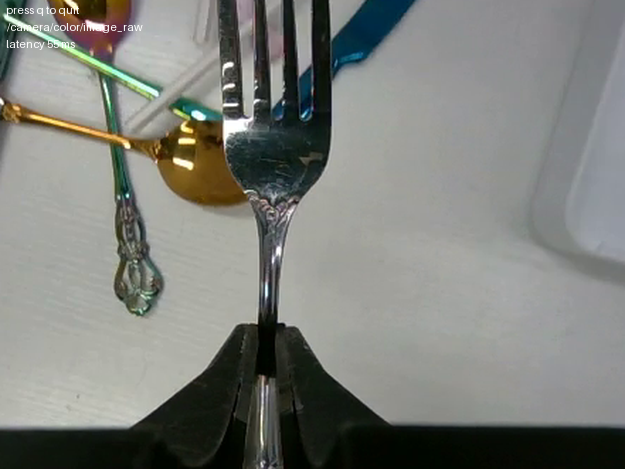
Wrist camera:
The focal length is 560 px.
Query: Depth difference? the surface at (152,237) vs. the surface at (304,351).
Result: About 16.8 cm.
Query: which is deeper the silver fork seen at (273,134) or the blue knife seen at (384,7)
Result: The blue knife.
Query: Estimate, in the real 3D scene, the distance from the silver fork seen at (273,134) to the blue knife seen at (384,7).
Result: About 17.5 cm.
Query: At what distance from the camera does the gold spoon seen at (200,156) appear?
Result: About 26.4 cm.
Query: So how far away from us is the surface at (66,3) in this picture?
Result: About 26.4 cm.
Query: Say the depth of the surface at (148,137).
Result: About 28.5 cm.
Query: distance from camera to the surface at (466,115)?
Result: About 28.9 cm.
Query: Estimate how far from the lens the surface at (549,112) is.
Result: About 29.0 cm.
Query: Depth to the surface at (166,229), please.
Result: About 28.6 cm.
